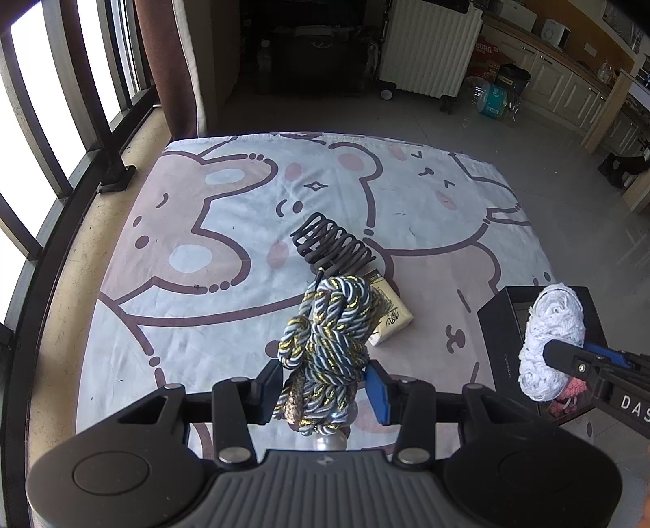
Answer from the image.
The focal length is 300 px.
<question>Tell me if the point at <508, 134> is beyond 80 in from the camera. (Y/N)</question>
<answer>N</answer>
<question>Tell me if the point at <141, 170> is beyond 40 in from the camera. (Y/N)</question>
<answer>N</answer>
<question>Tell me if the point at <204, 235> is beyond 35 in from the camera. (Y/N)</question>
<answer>N</answer>
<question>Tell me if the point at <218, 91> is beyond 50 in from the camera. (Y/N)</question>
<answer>N</answer>
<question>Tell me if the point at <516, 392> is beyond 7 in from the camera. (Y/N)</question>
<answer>Y</answer>
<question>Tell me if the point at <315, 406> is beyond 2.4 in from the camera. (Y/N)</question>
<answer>Y</answer>
